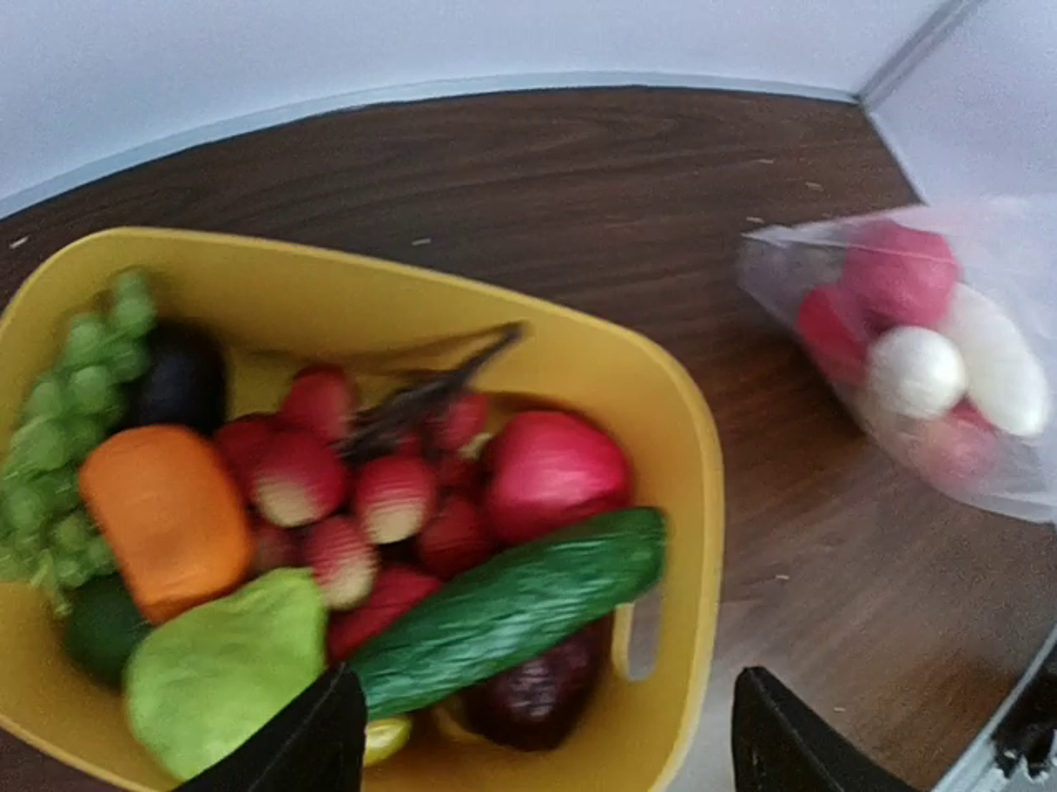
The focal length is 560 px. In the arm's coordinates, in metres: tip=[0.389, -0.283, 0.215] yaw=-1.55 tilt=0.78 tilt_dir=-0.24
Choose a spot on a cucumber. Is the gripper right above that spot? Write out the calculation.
Cucumber: pixel (504, 611)
Where the gripper would land: (475, 645)
Error right in the image ≈ 0.010 m
Error up in the image ≈ 0.013 m
Image right, in the arm's axes = (cos(yaw), sin(yaw)) = (cos(-1.55), sin(-1.55)) = (0.021, -1.000)
Image up, in the arm's axes = (-sin(yaw), cos(yaw)) = (1.000, 0.021)
Move = error right × image right + error up × image up = 0.010 × (0.021, -1.000) + 0.013 × (1.000, 0.021) = (0.013, -0.010) m
New position = tip + move = (0.389, -0.283) + (0.013, -0.010) = (0.402, -0.293) m
Distance to move = √(0.013² + (-0.010)²) = 0.016 m
Lined up (within 0.02 m)? 0.016 < 0.02, so yes
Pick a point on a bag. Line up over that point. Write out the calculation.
Bag: pixel (919, 306)
Where the gripper would land: (475, 645)
Error right in the image ≈ 0.233 m
Error up in the image ≈ 0.163 m
Image right, in the arm's axes = (cos(yaw), sin(yaw)) = (cos(-1.55), sin(-1.55)) = (0.021, -1.000)
Image up, in the arm's axes = (-sin(yaw), cos(yaw)) = (1.000, 0.021)
Move = error right × image right + error up × image up = 0.233 × (0.021, -1.000) + 0.163 × (1.000, 0.021) = (0.168, -0.230) m
New position = tip + move = (0.389, -0.283) + (0.168, -0.230) = (0.557, -0.513) m
Distance to move = √(0.168² + (-0.230)²) = 0.285 m
Already lined up (within 0.02 m)? 0.285 ≥ 0.02, so no
